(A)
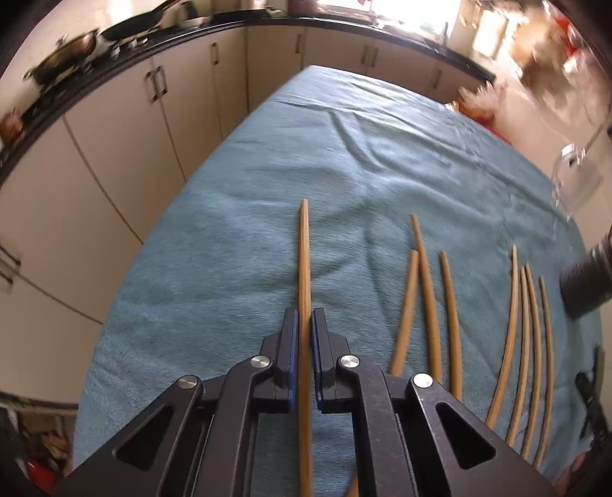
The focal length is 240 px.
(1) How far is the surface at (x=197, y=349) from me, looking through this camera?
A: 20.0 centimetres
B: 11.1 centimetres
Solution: B
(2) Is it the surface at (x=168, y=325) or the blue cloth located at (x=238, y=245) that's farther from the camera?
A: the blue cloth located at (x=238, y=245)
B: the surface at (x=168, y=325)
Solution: A
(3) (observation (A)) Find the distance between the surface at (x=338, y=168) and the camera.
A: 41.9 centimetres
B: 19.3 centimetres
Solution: B
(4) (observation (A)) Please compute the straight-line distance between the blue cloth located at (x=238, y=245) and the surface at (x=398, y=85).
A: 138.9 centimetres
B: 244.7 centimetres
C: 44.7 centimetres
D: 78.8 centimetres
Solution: A
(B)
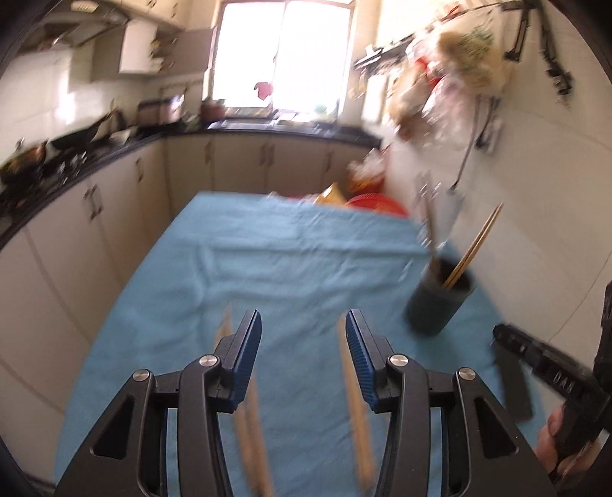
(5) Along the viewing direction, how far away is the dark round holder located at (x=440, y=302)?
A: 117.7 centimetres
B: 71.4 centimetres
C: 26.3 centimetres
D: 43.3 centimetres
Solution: C
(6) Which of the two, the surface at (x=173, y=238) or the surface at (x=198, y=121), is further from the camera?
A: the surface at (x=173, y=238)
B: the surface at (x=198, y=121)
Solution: B
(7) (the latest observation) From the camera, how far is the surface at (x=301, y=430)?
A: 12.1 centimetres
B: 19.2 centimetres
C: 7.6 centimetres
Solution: B
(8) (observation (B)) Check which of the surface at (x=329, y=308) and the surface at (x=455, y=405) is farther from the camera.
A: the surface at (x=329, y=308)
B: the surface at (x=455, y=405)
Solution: A
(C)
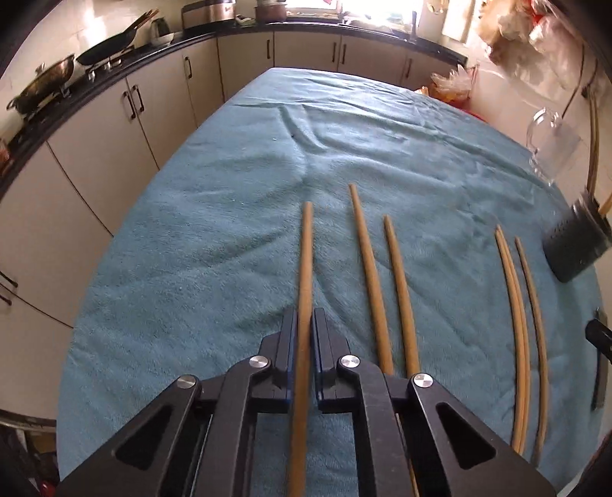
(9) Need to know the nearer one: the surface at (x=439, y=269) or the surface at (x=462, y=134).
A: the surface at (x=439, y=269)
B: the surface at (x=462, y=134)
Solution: A
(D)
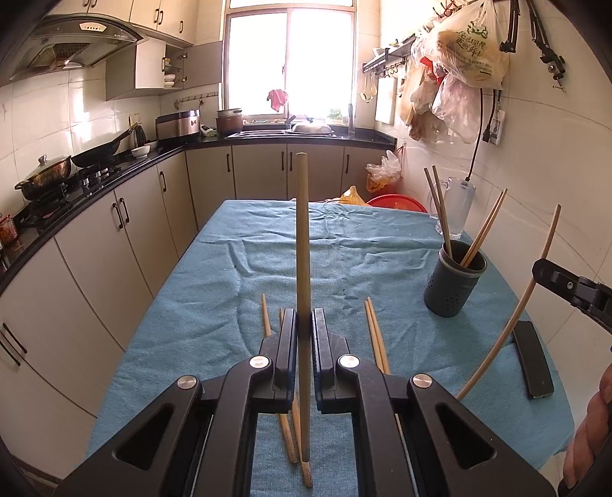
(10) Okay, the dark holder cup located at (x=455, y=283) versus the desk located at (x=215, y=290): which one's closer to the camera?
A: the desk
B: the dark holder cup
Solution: B
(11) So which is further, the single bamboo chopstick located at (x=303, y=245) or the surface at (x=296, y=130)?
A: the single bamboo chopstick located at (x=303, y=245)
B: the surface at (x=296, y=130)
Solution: B
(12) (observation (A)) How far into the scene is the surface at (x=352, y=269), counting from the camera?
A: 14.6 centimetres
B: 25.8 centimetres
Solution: A
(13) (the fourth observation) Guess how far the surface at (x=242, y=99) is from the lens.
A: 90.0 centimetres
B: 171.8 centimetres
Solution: B
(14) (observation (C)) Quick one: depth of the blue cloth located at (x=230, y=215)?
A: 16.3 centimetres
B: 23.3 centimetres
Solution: A
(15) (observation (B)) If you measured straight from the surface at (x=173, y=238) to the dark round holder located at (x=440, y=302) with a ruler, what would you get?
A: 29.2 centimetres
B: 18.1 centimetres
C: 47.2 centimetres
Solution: C
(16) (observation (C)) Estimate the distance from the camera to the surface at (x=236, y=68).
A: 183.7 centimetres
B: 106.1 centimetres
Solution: B
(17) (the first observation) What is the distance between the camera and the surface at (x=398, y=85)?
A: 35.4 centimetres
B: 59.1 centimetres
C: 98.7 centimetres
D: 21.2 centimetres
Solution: C
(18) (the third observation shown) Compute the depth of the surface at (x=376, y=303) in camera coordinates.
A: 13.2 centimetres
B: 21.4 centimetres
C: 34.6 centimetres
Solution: A
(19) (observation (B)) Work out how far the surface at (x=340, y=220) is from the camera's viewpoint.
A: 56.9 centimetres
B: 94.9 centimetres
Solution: A
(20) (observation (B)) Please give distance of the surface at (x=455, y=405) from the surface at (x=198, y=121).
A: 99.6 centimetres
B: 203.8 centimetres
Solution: B
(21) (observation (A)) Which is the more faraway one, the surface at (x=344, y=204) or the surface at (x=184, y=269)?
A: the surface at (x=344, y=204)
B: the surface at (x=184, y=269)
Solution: A
